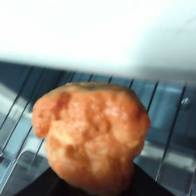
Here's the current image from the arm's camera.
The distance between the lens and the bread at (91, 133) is 79 mm.
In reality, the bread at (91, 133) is 45 mm wide.
